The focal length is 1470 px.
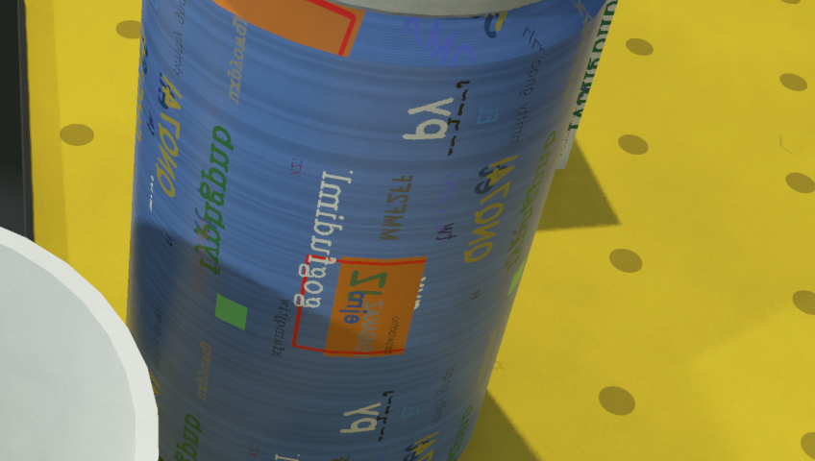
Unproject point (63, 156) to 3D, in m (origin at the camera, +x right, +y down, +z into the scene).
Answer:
(-0.086, -0.019, 0.366)

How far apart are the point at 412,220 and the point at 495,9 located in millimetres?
40

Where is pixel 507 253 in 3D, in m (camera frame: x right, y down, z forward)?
(0.018, 0.004, 0.260)

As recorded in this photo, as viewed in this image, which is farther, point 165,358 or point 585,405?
point 585,405

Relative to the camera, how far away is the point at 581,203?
386 mm

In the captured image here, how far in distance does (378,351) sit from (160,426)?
0.188ft

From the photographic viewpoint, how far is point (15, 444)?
23.6cm

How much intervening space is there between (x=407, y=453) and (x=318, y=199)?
7.3cm

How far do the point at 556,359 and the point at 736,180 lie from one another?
93 millimetres

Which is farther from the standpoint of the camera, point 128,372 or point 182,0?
point 182,0

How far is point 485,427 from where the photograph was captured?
325mm

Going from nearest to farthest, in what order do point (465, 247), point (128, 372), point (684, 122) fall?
point (128, 372)
point (465, 247)
point (684, 122)

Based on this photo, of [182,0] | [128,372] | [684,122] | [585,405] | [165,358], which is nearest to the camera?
[128,372]

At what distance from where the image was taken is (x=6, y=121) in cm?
35.9

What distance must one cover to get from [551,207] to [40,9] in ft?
0.50

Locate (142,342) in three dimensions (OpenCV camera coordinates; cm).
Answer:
(-5.1, 2.2, 28.5)

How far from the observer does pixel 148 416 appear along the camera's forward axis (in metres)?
0.20

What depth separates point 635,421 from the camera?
13.14 inches

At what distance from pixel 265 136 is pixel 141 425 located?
5.3 cm

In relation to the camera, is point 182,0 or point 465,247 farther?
point 465,247

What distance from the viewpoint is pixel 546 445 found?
324 millimetres

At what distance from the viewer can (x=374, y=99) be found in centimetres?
21.9

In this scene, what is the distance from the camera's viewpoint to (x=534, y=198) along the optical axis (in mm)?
256
